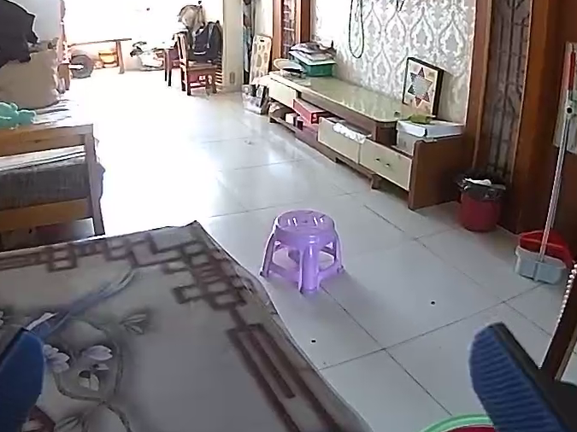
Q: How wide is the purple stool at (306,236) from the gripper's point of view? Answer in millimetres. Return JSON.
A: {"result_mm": 309}
